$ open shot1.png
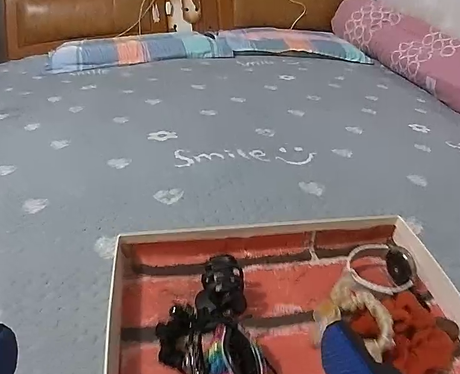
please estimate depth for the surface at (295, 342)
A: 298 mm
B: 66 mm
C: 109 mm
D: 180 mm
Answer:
A
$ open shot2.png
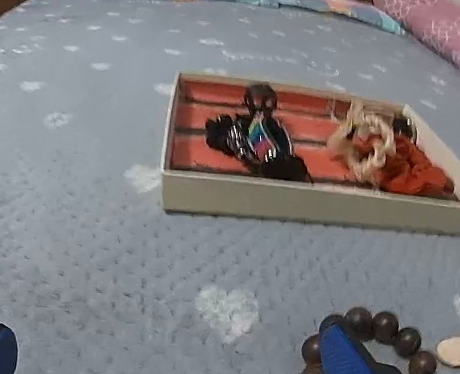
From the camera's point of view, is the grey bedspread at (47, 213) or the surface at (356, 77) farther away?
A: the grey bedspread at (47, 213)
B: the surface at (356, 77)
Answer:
B
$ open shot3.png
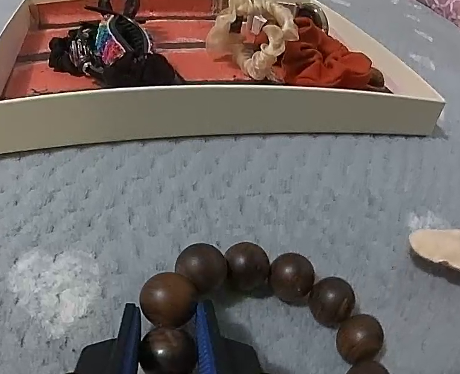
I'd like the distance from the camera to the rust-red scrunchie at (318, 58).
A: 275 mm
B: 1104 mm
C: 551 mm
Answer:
A
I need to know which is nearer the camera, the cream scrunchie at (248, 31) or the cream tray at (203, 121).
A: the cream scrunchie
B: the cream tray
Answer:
B
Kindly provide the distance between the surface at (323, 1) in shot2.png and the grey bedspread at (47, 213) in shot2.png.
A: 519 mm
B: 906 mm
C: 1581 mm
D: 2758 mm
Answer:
C
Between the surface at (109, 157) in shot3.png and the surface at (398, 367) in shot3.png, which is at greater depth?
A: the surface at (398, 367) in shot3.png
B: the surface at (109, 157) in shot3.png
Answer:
B
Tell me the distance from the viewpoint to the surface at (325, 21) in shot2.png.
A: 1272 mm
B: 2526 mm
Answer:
A
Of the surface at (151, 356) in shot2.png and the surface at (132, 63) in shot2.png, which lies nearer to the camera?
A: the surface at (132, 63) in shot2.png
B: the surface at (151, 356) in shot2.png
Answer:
B
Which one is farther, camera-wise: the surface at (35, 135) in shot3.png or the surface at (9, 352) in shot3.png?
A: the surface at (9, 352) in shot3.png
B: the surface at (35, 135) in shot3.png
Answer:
B
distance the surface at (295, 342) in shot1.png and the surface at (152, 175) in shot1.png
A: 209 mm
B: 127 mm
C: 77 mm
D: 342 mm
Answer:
D
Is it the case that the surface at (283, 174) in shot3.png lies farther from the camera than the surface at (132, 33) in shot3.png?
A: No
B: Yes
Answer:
A
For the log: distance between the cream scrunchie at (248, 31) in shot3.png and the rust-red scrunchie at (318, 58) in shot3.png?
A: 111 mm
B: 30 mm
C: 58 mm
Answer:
C
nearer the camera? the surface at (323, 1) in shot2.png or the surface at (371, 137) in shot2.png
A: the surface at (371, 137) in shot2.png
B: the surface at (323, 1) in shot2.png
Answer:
A
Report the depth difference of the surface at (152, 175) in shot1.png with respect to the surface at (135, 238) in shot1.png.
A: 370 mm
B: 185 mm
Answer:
B
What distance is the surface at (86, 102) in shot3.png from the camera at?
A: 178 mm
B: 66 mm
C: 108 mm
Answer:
A
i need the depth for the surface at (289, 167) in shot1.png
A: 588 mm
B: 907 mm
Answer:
A
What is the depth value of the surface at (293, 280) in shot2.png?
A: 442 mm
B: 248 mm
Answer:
B
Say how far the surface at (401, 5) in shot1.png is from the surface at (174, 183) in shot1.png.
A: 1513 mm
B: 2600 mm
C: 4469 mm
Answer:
A
